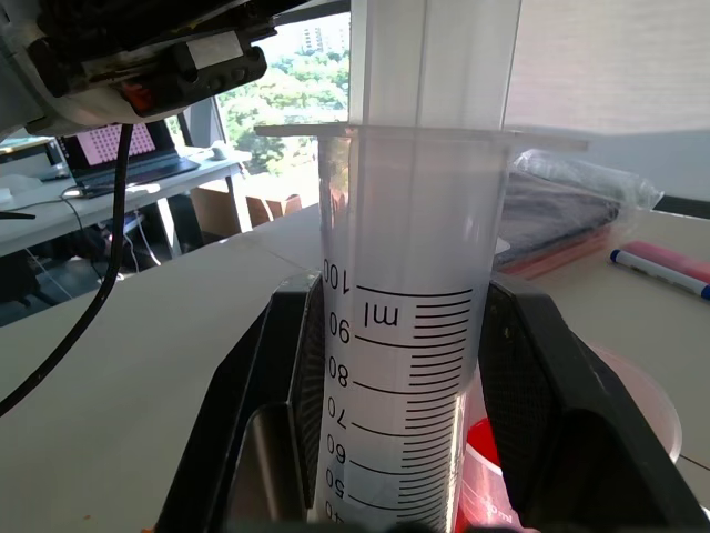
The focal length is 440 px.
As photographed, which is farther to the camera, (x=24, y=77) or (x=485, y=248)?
(x=24, y=77)

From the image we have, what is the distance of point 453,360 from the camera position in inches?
3.29

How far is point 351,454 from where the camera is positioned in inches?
3.61

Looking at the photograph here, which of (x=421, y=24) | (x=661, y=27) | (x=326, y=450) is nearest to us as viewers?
(x=421, y=24)

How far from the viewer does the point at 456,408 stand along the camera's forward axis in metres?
0.09

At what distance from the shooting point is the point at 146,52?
11.2 cm

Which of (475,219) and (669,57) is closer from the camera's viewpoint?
(475,219)

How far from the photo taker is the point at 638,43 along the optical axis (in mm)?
668

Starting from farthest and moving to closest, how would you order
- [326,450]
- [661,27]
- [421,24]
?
[661,27] > [326,450] > [421,24]

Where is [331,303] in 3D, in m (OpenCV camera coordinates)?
(-0.004, 0.007, 0.086)

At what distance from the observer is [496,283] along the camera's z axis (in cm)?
8.5

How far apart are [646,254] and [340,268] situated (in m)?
0.50

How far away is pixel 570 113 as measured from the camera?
802 mm

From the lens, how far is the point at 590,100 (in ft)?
2.50

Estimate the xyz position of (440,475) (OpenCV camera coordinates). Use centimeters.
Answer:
(2.0, 4.5, 9.4)

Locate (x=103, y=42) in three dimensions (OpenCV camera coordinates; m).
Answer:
(-0.058, -0.053, 0.102)

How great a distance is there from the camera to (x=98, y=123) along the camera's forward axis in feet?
0.44

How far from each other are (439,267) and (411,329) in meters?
0.01

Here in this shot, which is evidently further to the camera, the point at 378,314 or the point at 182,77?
the point at 182,77

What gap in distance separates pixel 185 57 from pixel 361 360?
3.58 inches

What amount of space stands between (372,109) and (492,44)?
0.02m

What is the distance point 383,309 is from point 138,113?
99 millimetres
